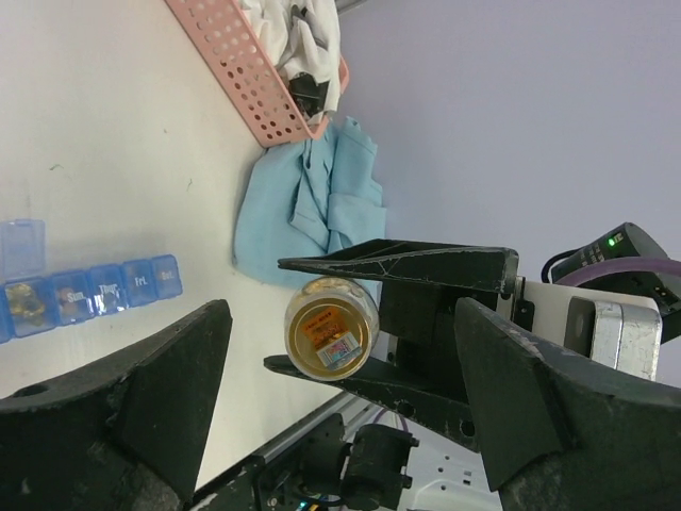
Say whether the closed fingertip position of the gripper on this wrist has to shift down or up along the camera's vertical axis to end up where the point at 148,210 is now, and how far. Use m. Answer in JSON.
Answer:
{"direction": "up", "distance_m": 0.062}

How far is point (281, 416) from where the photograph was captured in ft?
1.72

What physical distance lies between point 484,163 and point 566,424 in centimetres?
70.2

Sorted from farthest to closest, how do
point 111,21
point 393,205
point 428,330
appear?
point 393,205 > point 111,21 > point 428,330

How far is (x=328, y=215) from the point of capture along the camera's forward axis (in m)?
0.66

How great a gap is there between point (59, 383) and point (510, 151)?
2.406 ft

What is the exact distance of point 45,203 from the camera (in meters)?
0.32

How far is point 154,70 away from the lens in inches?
16.89

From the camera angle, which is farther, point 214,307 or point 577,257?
point 577,257

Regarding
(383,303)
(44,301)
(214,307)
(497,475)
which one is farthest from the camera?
(44,301)

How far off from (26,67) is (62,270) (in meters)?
0.16

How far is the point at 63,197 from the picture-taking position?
32.9 centimetres

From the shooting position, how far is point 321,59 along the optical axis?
516 millimetres

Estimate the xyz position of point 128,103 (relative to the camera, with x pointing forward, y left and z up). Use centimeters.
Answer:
(39.5, 21.0, 14.5)

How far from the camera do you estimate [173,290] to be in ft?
1.26

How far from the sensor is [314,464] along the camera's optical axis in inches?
19.87

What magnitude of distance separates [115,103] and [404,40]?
57.1 centimetres

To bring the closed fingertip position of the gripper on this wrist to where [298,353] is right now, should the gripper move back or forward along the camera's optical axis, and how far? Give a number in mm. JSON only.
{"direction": "forward", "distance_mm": 38}

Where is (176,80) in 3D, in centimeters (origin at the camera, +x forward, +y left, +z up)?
(45.2, 18.8, 19.1)

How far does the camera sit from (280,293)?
559mm

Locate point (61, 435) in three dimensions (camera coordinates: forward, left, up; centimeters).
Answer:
(6.1, 4.2, -2.7)

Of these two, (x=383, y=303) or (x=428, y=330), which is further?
(x=383, y=303)

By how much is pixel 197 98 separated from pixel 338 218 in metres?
0.27

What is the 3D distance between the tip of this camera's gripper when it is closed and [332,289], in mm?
44

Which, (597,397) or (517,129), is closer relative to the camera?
(597,397)

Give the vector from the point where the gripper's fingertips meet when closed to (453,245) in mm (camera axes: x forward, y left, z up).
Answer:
(68, -58, 24)

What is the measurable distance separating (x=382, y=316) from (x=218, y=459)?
0.922ft
